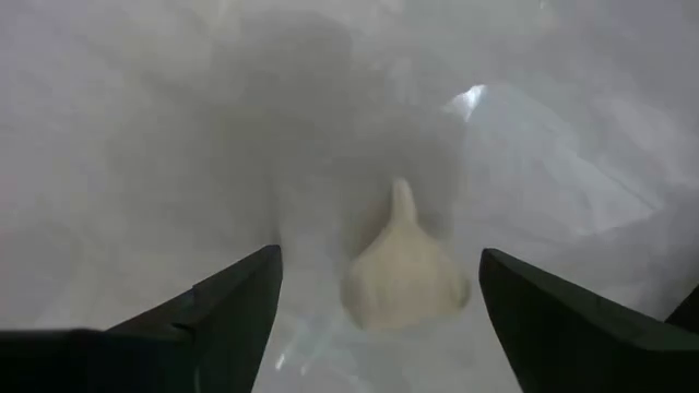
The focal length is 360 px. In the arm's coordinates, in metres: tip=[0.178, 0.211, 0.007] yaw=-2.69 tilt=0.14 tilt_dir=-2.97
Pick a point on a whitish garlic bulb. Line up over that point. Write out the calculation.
Whitish garlic bulb: at (404, 274)
Going straight down, the gripper lands at: (385, 258)
Error right in the image ≈ 0.002 m
Error up in the image ≈ 0.004 m
Image right, in the arm's axes = (cos(yaw), sin(yaw)) = (cos(-2.69), sin(-2.69)) = (-0.900, -0.436)
Image up, in the arm's axes = (-sin(yaw), cos(yaw)) = (0.436, -0.900)
Move = error right * image right + error up * image up = 0.002 * (-0.900, -0.436) + 0.004 * (0.436, -0.900) = (0.000, -0.004) m
Goal = tip + move = (0.178, 0.211) + (0.000, -0.004) = (0.178, 0.207) m
Distance to move = sqrt(0.000^2 + (-0.004)^2) = 0.004 m
Lined up already (within 0.02 m)? 0.004 < 0.02, so yes
